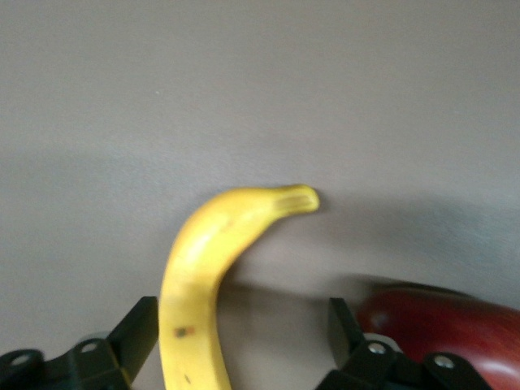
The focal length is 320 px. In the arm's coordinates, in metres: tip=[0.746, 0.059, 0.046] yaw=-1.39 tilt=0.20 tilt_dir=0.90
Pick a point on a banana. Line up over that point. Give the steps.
Banana: at (203, 260)
Going straight down, the gripper lands at: (257, 295)
Gap right in the picture ≈ -0.024 m
Gap up in the picture ≈ 0.029 m
Picture right, in the arm's axes = (cos(yaw), sin(yaw)) = (cos(-1.39), sin(-1.39)) = (0.180, -0.984)
Picture up, in the arm's axes = (-sin(yaw), cos(yaw)) = (0.984, 0.180)
Move = gap right · picture right + gap up · picture up = -0.024 · (0.180, -0.984) + 0.029 · (0.984, 0.180) = (0.024, 0.029) m
New position = tip + move = (0.746, 0.059) + (0.024, 0.029) = (0.770, 0.088) m
Length of the move = √(0.024² + 0.029²) = 0.038 m
Already lined up (within 0.02 m)? 0.038 ≥ 0.02, so no
